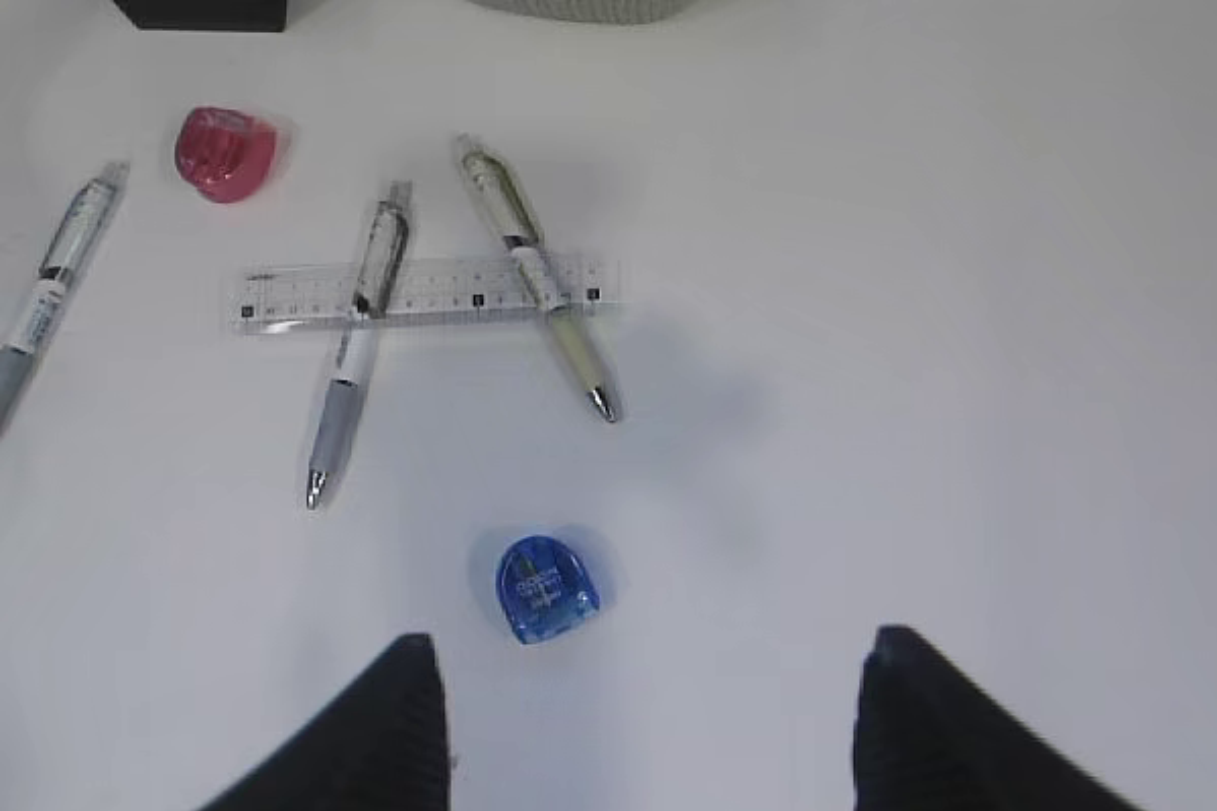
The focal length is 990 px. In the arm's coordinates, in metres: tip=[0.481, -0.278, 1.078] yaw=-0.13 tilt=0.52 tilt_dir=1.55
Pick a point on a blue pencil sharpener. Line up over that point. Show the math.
Blue pencil sharpener: pixel (549, 598)
Where the gripper would land: (674, 571)
Gap right in the image ≈ -0.050 m
Gap up in the image ≈ -0.010 m
Image right, in the arm's axes = (cos(yaw), sin(yaw)) = (cos(-0.13), sin(-0.13)) = (0.992, -0.130)
Image up, in the arm's axes = (-sin(yaw), cos(yaw)) = (0.130, 0.992)
Move = gap right × image right + gap up × image up = -0.050 × (0.992, -0.130) + (-0.010) × (0.130, 0.992) = (-0.051, -0.003) m
Goal = tip + move = (0.481, -0.278) + (-0.051, -0.003) = (0.430, -0.281) m
Distance to move = √((-0.051)² + (-0.003)²) = 0.051 m
Lined up to begin with (within 0.02 m)? 0.051 ≥ 0.02, so no
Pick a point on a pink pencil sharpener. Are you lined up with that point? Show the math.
Pink pencil sharpener: pixel (224, 147)
Where the gripper would land: (674, 571)
Gap right in the image ≈ -0.196 m
Gap up in the image ≈ 0.187 m
Image right, in the arm's axes = (cos(yaw), sin(yaw)) = (cos(-0.13), sin(-0.13)) = (0.992, -0.130)
Image up, in the arm's axes = (-sin(yaw), cos(yaw)) = (0.130, 0.992)
Move = gap right × image right + gap up × image up = -0.196 × (0.992, -0.130) + 0.187 × (0.130, 0.992) = (-0.170, 0.211) m
Goal = tip + move = (0.481, -0.278) + (-0.170, 0.211) = (0.311, -0.067) m
Distance to move = √((-0.170)² + 0.211²) = 0.271 m
Lined up (within 0.02 m)? 0.271 ≥ 0.02, so no
